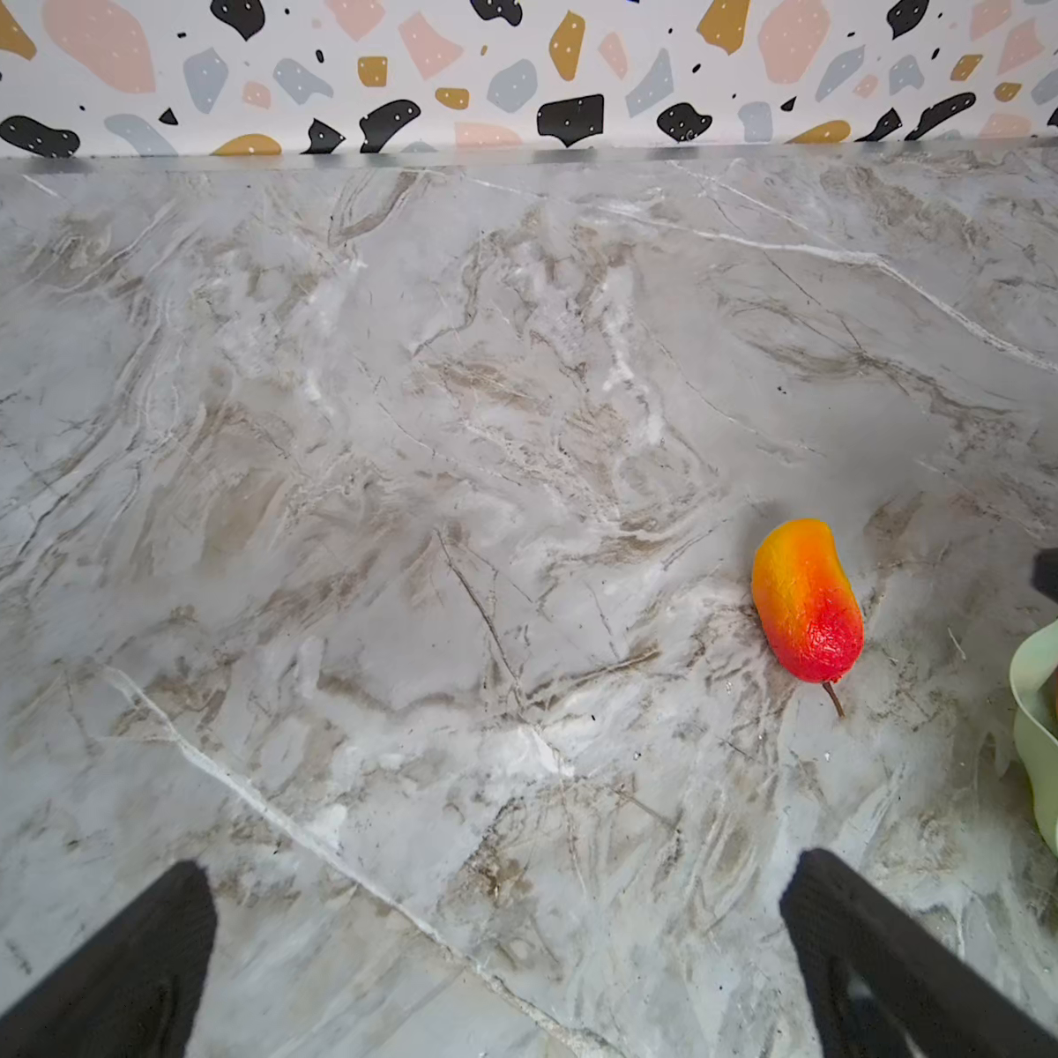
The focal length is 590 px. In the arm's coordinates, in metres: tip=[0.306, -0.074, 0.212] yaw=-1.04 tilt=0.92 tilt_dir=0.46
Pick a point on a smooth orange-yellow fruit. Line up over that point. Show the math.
Smooth orange-yellow fruit: pixel (800, 585)
Spot straight below the gripper: (452, 870)
Offset right in the image ≈ 0.174 m
Offset up in the image ≈ 0.122 m
Image right, in the arm's axes = (cos(yaw), sin(yaw)) = (cos(-1.04), sin(-1.04)) = (0.506, -0.862)
Image up, in the arm's axes = (-sin(yaw), cos(yaw)) = (0.862, 0.506)
Move = offset right × image right + offset up × image up = 0.174 × (0.506, -0.862) + 0.122 × (0.862, 0.506) = (0.193, -0.088) m
Target = tip + move = (0.306, -0.074) + (0.193, -0.088) = (0.499, -0.162) m
Distance to move = √(0.193² + (-0.088)²) = 0.212 m
Lined up before the move (within 0.02 m)? 0.212 ≥ 0.02, so no
